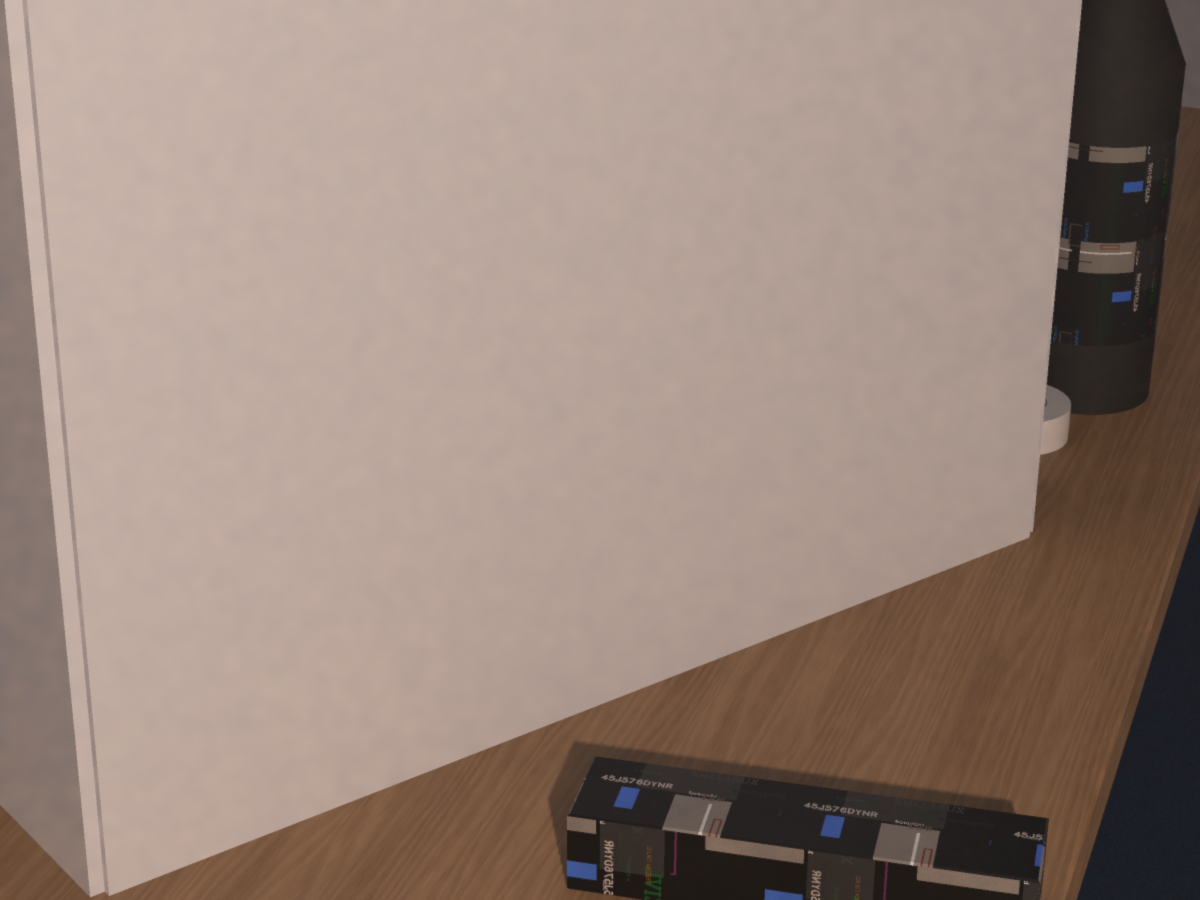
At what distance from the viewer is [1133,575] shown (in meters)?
1.17

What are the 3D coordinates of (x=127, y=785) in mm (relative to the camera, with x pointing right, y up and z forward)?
(-175, -124, 918)

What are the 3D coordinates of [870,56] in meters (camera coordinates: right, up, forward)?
(0.111, 0.162, 1.023)

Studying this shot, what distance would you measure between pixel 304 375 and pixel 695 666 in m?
0.27

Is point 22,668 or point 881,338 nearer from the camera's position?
point 22,668

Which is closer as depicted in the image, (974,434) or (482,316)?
(482,316)

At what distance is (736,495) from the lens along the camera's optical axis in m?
1.06

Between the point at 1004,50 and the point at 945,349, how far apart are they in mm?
136

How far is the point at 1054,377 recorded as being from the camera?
133.1 centimetres

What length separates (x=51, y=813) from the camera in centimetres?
94.0

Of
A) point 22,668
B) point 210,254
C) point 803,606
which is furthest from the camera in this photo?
point 803,606

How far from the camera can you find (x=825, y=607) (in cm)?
112.7

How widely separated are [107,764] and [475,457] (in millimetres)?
183

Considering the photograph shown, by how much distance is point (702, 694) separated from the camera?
1067 mm

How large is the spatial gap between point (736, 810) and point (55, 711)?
0.25 meters

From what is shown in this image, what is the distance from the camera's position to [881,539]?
113.5 cm

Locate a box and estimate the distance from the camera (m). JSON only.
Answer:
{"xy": [788, 841], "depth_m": 0.907}

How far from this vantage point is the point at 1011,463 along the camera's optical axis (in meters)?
1.17
